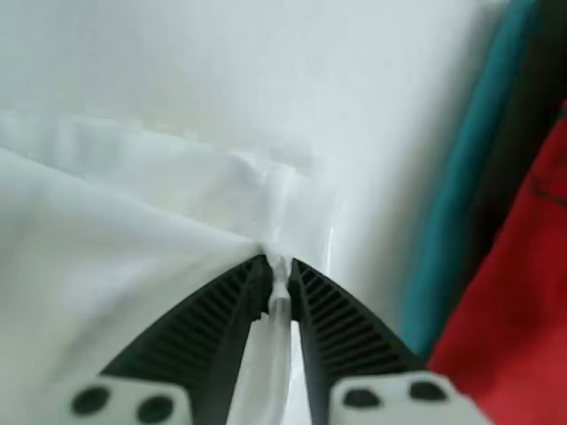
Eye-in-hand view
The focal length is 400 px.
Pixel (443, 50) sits 14 cm from the camera.
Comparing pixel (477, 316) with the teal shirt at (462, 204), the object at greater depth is the teal shirt at (462, 204).
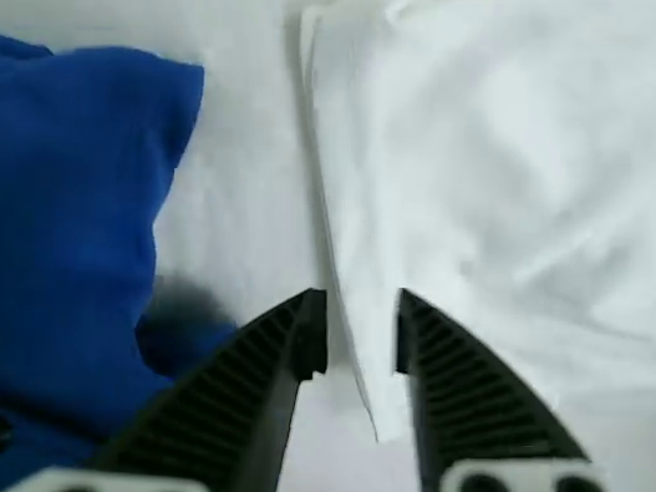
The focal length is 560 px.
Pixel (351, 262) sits 18 cm from the camera.
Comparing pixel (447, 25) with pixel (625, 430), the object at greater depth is pixel (625, 430).
